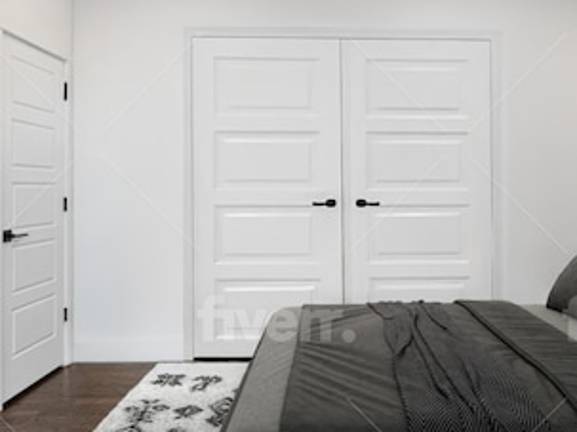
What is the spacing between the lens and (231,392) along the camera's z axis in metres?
3.38

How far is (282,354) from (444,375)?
24.9 inches

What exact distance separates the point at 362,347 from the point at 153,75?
259 cm

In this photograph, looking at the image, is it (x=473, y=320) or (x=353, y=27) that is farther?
(x=353, y=27)

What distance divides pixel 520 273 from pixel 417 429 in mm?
2793

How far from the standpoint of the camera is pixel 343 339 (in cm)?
237

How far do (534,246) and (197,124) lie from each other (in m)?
2.37

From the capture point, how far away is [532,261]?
4043 mm

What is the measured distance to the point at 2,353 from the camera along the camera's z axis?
11.0ft

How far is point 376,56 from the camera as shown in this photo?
13.3ft

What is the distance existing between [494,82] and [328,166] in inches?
48.9

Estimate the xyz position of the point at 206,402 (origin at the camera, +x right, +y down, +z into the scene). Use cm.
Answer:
(-41, 95, 326)

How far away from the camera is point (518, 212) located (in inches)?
159

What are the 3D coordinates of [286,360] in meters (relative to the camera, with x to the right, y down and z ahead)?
(0.00, 0.50, 2.18)

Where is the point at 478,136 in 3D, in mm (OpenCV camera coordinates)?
(1275, -536, 4033)

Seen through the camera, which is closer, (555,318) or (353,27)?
(555,318)

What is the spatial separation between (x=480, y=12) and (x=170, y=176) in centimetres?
232

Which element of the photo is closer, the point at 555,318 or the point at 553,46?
the point at 555,318

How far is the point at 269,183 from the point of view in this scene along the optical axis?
411 centimetres

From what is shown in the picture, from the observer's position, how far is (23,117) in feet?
11.6

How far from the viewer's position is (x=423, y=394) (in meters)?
1.73
